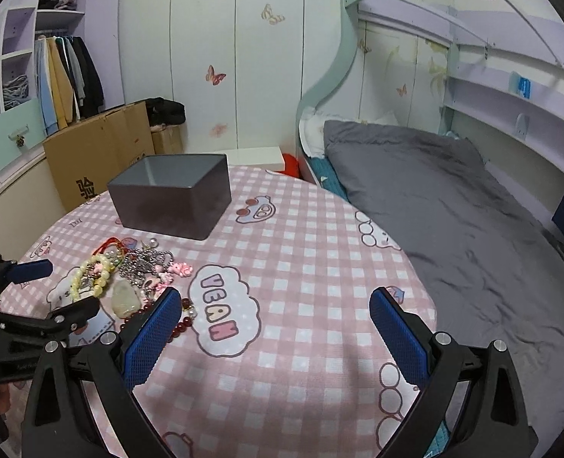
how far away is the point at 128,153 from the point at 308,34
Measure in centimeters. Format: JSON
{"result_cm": 115.7}
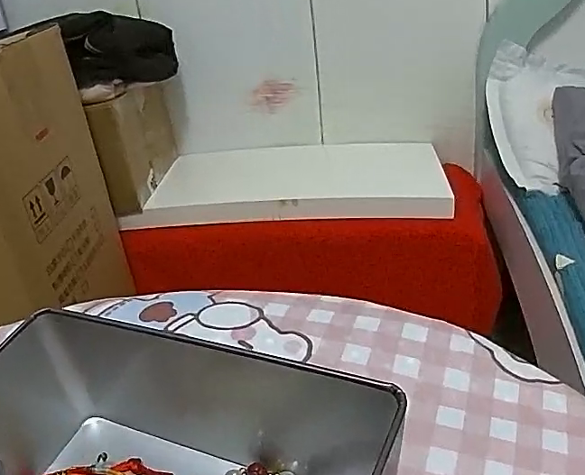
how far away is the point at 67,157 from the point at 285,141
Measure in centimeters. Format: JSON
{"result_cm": 60.7}
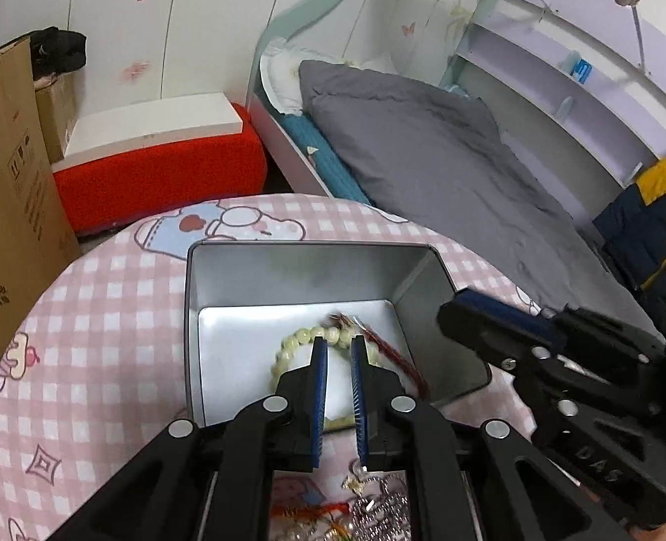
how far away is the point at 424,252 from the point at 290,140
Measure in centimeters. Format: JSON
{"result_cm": 85.3}
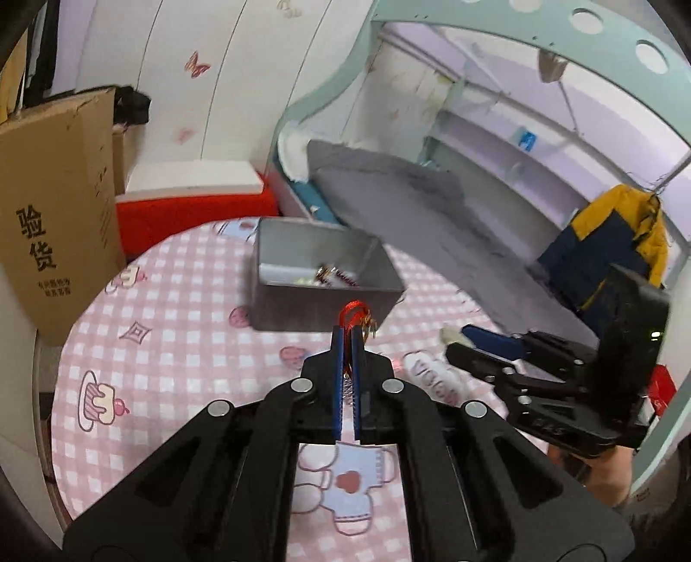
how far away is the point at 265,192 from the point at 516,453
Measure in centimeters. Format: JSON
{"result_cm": 125.9}
